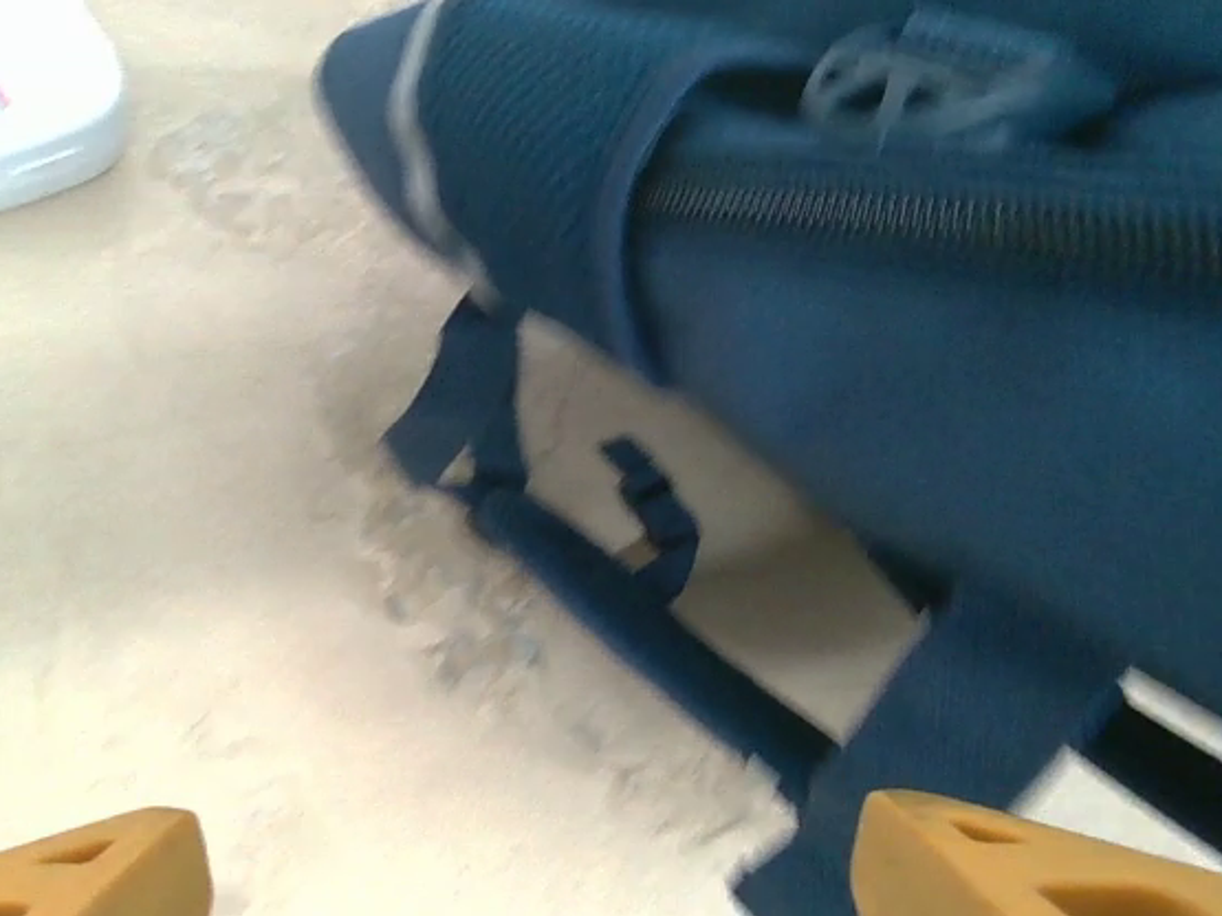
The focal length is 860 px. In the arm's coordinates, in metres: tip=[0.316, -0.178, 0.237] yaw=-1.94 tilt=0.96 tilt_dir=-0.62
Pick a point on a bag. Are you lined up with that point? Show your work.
Bag: pixel (917, 243)
Going straight down, the gripper lands at: (300, 912)
Error right in the image ~ 0.051 m
Error up in the image ~ 0.081 m
Image right, in the arm's axes = (cos(yaw), sin(yaw)) = (cos(-1.94), sin(-1.94)) = (-0.361, -0.933)
Image up, in the arm's axes = (-sin(yaw), cos(yaw)) = (0.933, -0.361)
Move = error right * image right + error up * image up = 0.051 * (-0.361, -0.933) + 0.081 * (0.933, -0.361) = (0.057, -0.077) m
Goal = tip + move = (0.316, -0.178) + (0.057, -0.077) = (0.373, -0.255) m
Distance to move = sqrt(0.057**2 + (-0.077)**2) = 0.096 m
Lined up (within 0.02 m)? 0.096 >= 0.02, so no
